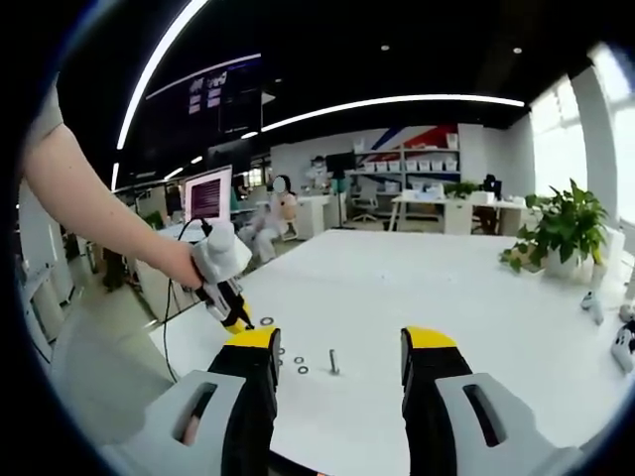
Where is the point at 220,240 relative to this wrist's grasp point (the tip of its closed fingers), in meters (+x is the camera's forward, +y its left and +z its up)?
(0.119, 0.161, 0.051)

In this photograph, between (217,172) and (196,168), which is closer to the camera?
(217,172)

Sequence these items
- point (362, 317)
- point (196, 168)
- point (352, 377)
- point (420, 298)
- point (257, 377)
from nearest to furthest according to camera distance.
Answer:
point (257, 377), point (352, 377), point (362, 317), point (420, 298), point (196, 168)

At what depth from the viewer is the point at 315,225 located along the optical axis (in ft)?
12.938

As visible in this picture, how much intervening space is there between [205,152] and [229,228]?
2038mm

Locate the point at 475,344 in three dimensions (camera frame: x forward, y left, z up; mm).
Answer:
(317, -286, -220)

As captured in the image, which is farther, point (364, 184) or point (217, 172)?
point (364, 184)

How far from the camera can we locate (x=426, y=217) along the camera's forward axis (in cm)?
462.1

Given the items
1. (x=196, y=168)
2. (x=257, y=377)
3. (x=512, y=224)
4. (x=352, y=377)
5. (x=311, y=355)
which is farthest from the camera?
(x=196, y=168)

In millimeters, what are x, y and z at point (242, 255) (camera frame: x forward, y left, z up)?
(279, 133, -26)

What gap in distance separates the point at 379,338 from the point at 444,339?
0.356 metres

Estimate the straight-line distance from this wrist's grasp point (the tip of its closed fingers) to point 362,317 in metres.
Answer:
0.379

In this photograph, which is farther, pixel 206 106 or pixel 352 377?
pixel 206 106

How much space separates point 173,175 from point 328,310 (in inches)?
219.53

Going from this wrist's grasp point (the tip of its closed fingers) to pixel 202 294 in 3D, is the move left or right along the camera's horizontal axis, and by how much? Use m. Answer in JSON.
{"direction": "left", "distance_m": 0.211}

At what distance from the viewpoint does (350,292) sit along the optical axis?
59.9 centimetres

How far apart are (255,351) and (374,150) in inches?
233.89

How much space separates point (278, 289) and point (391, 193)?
5126 mm

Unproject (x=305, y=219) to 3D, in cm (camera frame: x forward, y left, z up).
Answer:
(390.1, 56.7, 32.5)

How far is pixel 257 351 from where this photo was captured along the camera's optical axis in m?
0.079

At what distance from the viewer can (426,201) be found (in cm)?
300.6

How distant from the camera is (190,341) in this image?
0.372 m

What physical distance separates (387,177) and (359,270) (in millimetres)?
5068

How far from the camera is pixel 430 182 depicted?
4.831 metres

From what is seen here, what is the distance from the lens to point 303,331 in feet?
1.441

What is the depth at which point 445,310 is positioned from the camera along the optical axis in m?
0.450

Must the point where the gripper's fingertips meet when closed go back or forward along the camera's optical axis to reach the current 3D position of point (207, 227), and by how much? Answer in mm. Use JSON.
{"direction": "forward", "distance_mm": 137}
